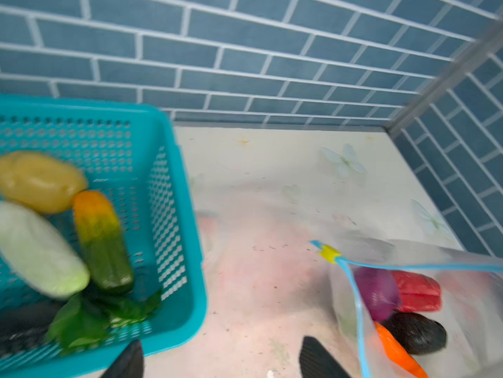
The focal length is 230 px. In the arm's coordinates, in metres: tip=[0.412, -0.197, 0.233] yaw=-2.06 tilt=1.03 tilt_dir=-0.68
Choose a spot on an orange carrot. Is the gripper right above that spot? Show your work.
Orange carrot: at (395, 351)
Going straight down, the gripper lands at: (162, 358)
Offset right in the picture ≈ 0.290 m
Offset up in the picture ≈ 0.004 m
Picture right, in the arm's axes = (cos(yaw), sin(yaw)) = (cos(-2.06), sin(-2.06)) = (-0.470, -0.883)
Picture up, in the arm's axes = (-sin(yaw), cos(yaw)) = (0.883, -0.470)
Move = offset right · picture right + offset up · picture up = 0.290 · (-0.470, -0.883) + 0.004 · (0.883, -0.470) = (-0.133, -0.258) m
Target = tip + move = (0.412, -0.197) + (-0.133, -0.258) = (0.279, -0.455) m
Length of the move = √((-0.133)² + (-0.258)²) = 0.290 m
Lined up (within 0.02 m)? 0.290 ≥ 0.02, so no
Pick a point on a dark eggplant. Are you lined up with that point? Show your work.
Dark eggplant: at (420, 333)
Going straight down, the gripper lands at: (162, 358)
Offset right in the picture ≈ 0.351 m
Offset up in the picture ≈ 0.025 m
Picture right, in the arm's axes = (cos(yaw), sin(yaw)) = (cos(-2.06), sin(-2.06)) = (-0.470, -0.883)
Picture up, in the arm's axes = (-sin(yaw), cos(yaw)) = (0.883, -0.470)
Move = offset right · picture right + offset up · picture up = 0.351 · (-0.470, -0.883) + 0.025 · (0.883, -0.470) = (-0.143, -0.322) m
Target = tip + move = (0.412, -0.197) + (-0.143, -0.322) = (0.269, -0.519) m
Length of the move = √((-0.143)² + (-0.322)²) = 0.352 m
Lined up (within 0.02 m)? 0.352 ≥ 0.02, so no
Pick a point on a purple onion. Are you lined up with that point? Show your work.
Purple onion: at (376, 284)
Going straight down, the gripper lands at: (162, 358)
Offset right in the picture ≈ 0.257 m
Offset up in the picture ≈ 0.075 m
Picture right, in the arm's axes = (cos(yaw), sin(yaw)) = (cos(-2.06), sin(-2.06)) = (-0.470, -0.883)
Picture up, in the arm's axes = (-sin(yaw), cos(yaw)) = (0.883, -0.470)
Move = offset right · picture right + offset up · picture up = 0.257 · (-0.470, -0.883) + 0.075 · (0.883, -0.470) = (-0.055, -0.262) m
Target = tip + move = (0.412, -0.197) + (-0.055, -0.262) = (0.357, -0.459) m
Length of the move = √((-0.055)² + (-0.262)²) = 0.268 m
Lined up (within 0.02 m)? 0.268 ≥ 0.02, so no
